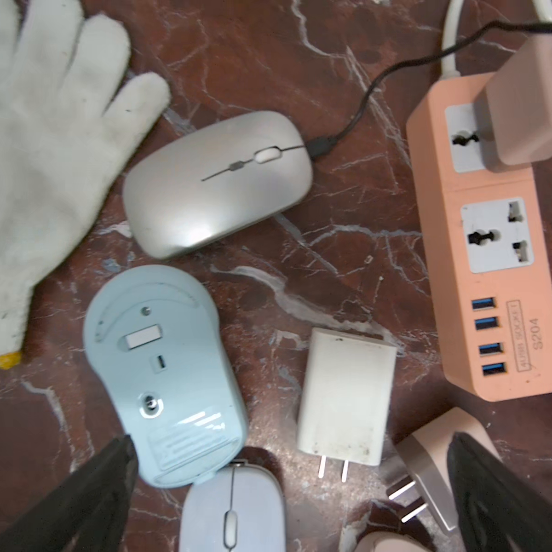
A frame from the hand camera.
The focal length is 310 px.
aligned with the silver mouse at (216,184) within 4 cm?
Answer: no
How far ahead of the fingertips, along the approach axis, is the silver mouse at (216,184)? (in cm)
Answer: about 10.7 cm
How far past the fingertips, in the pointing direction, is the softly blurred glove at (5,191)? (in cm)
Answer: about 12.0 cm
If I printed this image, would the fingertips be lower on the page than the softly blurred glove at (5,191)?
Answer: yes
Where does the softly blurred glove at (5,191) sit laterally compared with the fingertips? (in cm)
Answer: 16.7 cm left
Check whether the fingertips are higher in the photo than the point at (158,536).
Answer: yes
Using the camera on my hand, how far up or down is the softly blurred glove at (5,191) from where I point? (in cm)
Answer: 4.7 cm up
